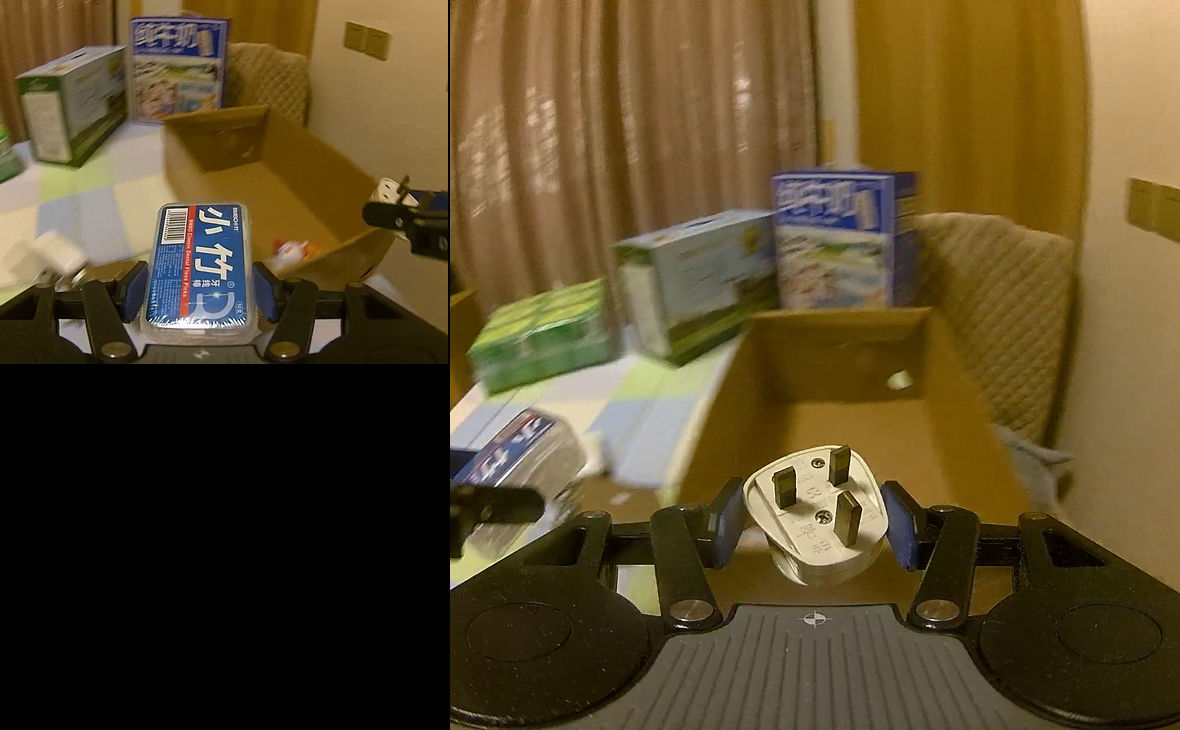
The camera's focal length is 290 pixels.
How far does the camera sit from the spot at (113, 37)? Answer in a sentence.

The spot at (113, 37) sits about 1.257 meters away.

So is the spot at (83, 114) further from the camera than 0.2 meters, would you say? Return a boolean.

true

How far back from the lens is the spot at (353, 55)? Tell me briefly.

About 0.805 meters.

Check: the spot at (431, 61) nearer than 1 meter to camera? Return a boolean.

true

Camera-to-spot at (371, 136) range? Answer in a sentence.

The spot at (371, 136) sits about 0.836 meters away.

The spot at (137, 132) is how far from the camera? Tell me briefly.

0.684 meters from the camera.

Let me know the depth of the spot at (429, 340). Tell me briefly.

0.053 meters or so.

